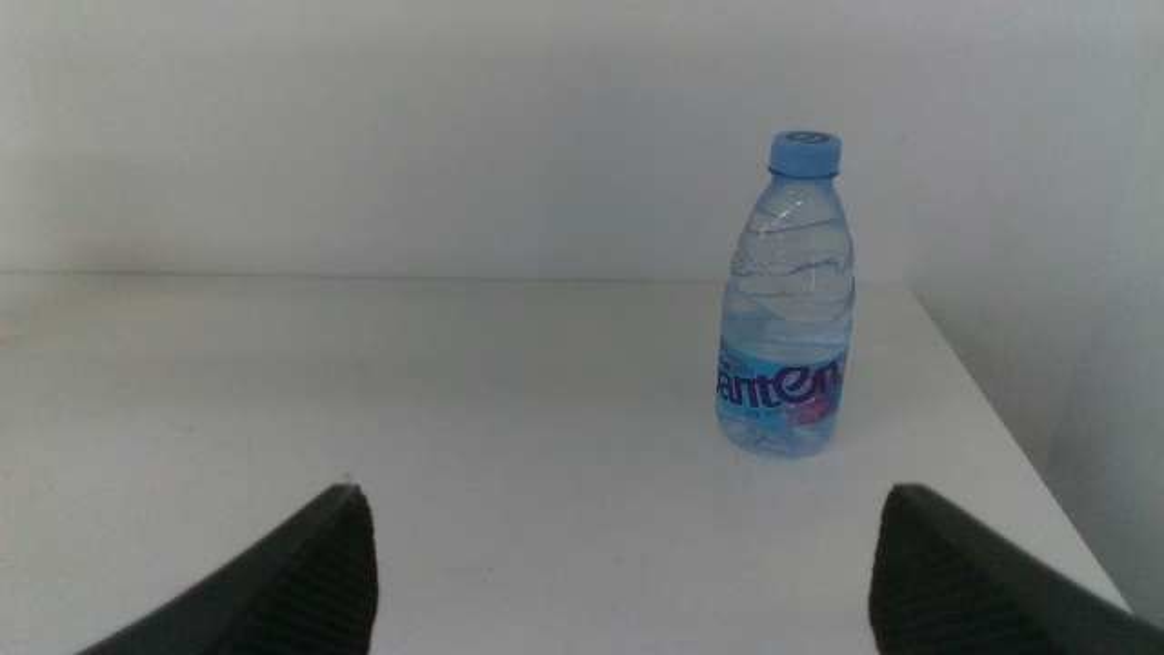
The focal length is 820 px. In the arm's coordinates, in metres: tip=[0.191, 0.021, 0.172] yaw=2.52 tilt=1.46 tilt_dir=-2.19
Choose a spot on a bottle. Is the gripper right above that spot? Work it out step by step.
Bottle: pixel (786, 321)
Where the gripper would land: below the picture
Gap right in the picture ≈ 0.096 m
Gap up in the picture ≈ 0.274 m
Picture right, in the arm's axes = (cos(yaw), sin(yaw)) = (cos(2.52), sin(2.52)) = (-0.813, 0.582)
Picture up, in the arm's axes = (-sin(yaw), cos(yaw)) = (-0.582, -0.813)
Move = gap right × picture right + gap up × picture up = 0.096 × (-0.813, 0.582) + 0.274 × (-0.582, -0.813) = (-0.238, -0.167) m
Goal = tip + move = (0.191, 0.021) + (-0.238, -0.167) = (-0.047, -0.146) m
Distance to move = √((-0.238)² + (-0.167)²) = 0.291 m
Lined up (within 0.02 m)? 0.291 ≥ 0.02, so no
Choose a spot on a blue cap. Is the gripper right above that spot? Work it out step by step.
Blue cap: pixel (806, 151)
Where the gripper would land: below the picture
Gap right in the picture ≈ 0.096 m
Gap up in the picture ≈ 0.283 m
Picture right, in the arm's axes = (cos(yaw), sin(yaw)) = (cos(2.52), sin(2.52)) = (-0.813, 0.582)
Picture up, in the arm's axes = (-sin(yaw), cos(yaw)) = (-0.582, -0.813)
Move = gap right × picture right + gap up × picture up = 0.096 × (-0.813, 0.582) + 0.283 × (-0.582, -0.813) = (-0.243, -0.174) m
Goal = tip + move = (0.191, 0.021) + (-0.243, -0.174) = (-0.052, -0.153) m
Distance to move = √((-0.243)² + (-0.174)²) = 0.299 m
Lined up (within 0.02 m)? 0.299 ≥ 0.02, so no
